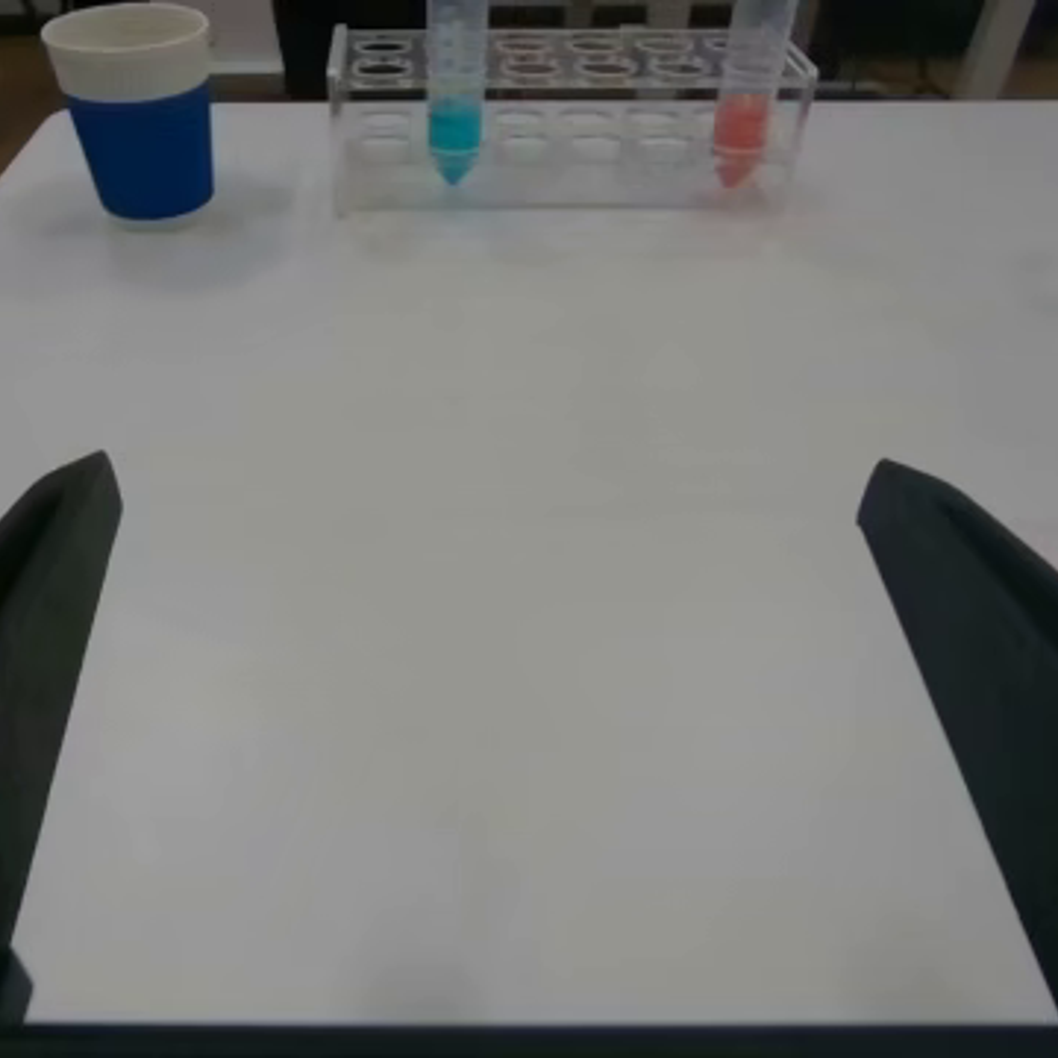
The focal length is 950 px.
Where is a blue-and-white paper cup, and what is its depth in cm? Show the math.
Pixel: (154, 86)
Edges: (71, 119), (206, 109)
Size in pixels = √((206 − 71)² + (119 − 109)²) = 135 px
Real size ≈ 6.4 cm
Distance = focal length × real size / size in pixels = 950 × 6.4 / 135 = 45.0 cm
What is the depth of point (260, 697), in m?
0.277
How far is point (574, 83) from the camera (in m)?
0.485
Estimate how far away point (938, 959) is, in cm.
22.1
